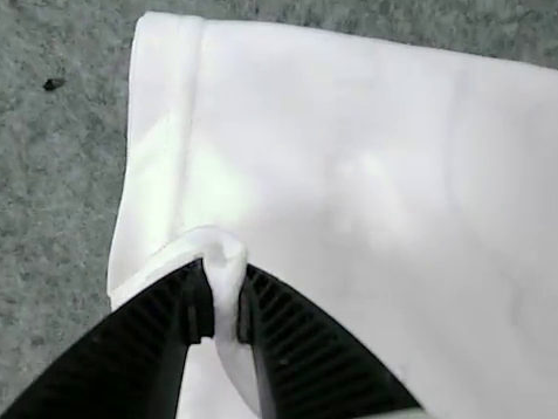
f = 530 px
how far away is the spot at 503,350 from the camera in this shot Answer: 17.1 centimeters
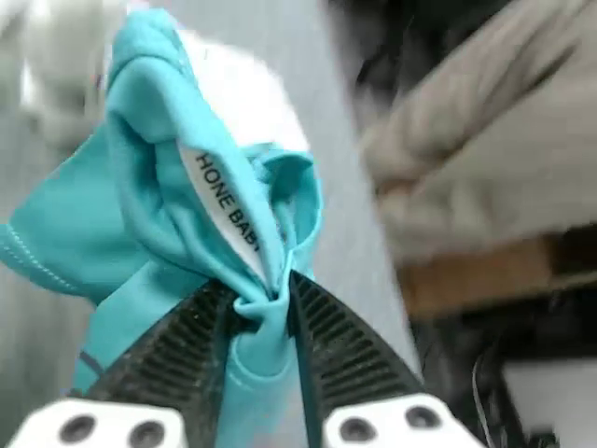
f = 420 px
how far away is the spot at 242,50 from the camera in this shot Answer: 50.4 centimeters
